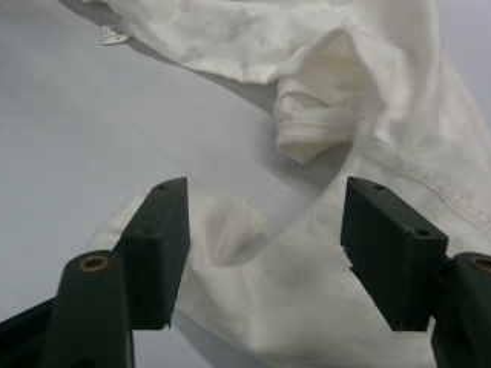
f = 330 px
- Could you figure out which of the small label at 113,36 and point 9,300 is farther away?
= small label at 113,36
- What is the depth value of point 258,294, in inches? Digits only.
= 5.5
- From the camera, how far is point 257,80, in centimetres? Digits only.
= 20.3
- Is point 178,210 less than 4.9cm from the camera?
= No.
